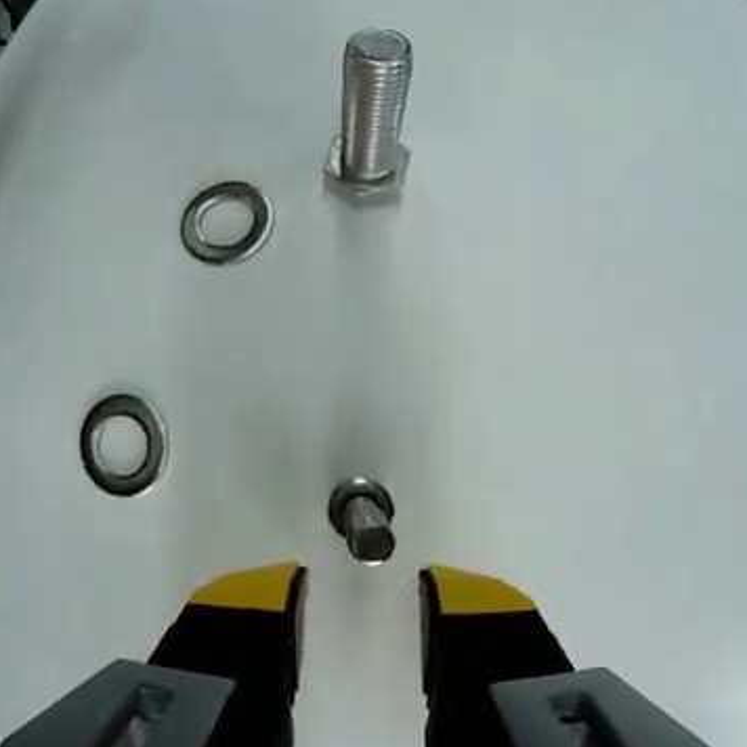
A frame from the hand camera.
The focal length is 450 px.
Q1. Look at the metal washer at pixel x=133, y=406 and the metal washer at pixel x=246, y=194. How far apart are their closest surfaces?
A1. About 5.3cm

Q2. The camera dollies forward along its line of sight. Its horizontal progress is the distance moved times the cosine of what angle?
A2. About 79 deg

